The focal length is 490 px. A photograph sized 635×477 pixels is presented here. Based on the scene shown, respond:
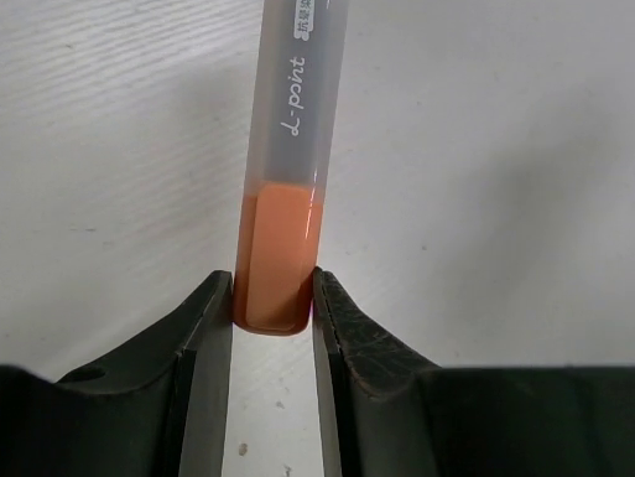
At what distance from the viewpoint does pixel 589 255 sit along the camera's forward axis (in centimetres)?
31.0

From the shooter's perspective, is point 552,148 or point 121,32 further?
point 552,148

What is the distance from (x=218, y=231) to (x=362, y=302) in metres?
0.08

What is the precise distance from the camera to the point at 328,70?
0.13 m

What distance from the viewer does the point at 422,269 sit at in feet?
0.82

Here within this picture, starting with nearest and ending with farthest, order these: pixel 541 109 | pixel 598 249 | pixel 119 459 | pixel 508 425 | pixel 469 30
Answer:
pixel 508 425 → pixel 119 459 → pixel 469 30 → pixel 541 109 → pixel 598 249

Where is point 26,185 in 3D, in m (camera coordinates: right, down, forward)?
(-0.104, -0.019, 0.166)

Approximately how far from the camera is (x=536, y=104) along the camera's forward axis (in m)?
0.28

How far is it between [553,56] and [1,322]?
0.30 meters

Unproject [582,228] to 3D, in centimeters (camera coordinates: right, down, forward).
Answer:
(16.3, -0.6, 30.5)

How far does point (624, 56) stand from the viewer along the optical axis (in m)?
0.31

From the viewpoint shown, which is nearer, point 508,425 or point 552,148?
point 508,425

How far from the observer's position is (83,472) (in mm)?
48

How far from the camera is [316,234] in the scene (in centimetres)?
13.7

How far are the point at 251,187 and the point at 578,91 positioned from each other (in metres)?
0.25

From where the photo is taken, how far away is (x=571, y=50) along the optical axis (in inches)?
11.32

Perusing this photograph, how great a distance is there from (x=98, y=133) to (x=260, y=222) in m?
0.09

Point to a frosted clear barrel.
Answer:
(296, 84)
